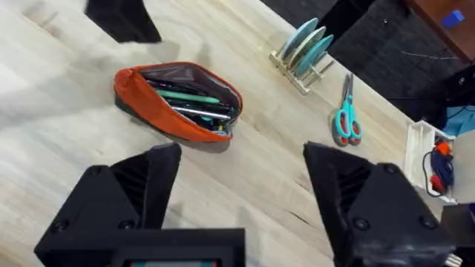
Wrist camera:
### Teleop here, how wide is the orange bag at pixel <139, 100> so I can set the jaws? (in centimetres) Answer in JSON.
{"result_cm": 12.7}

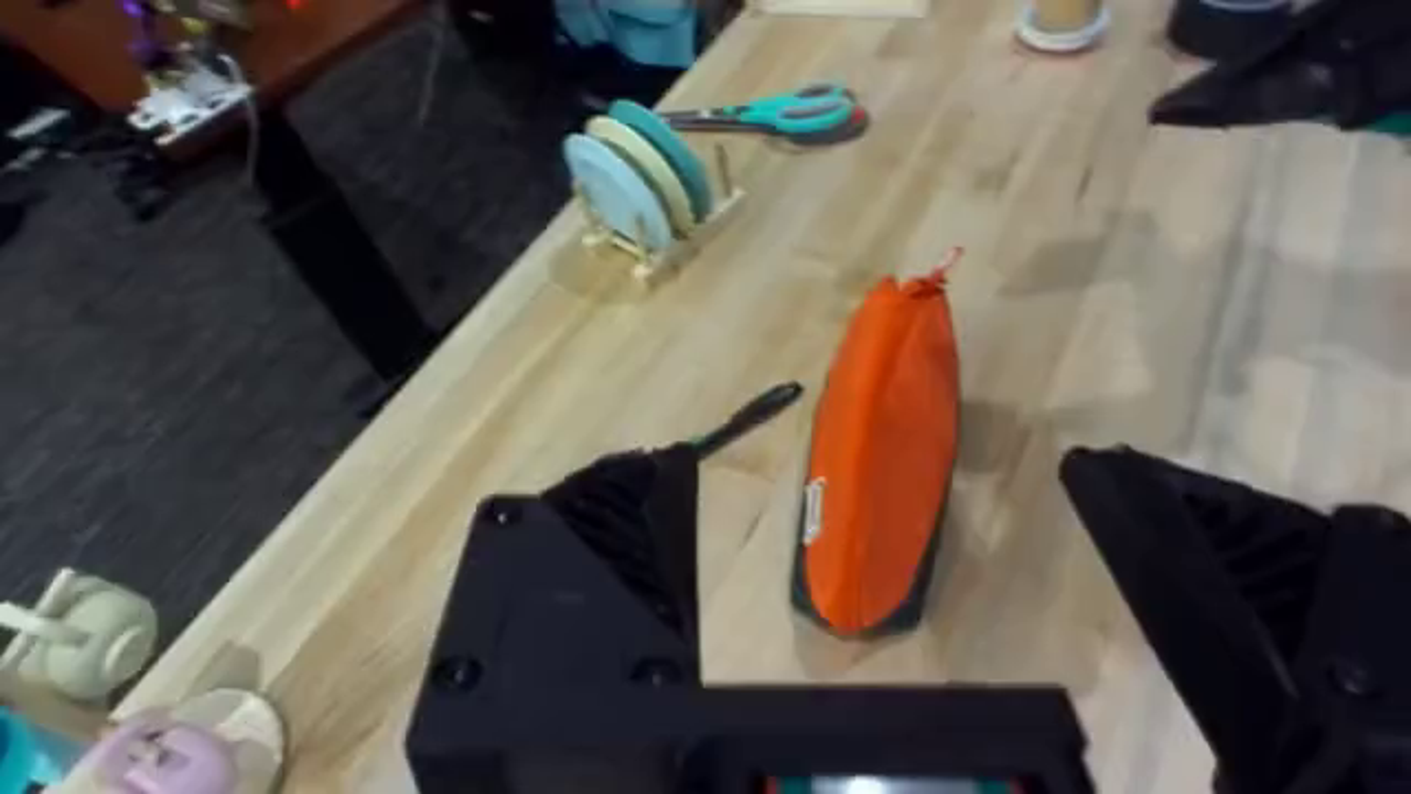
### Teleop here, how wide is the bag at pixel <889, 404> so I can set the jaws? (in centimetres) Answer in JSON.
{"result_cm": 8.5}

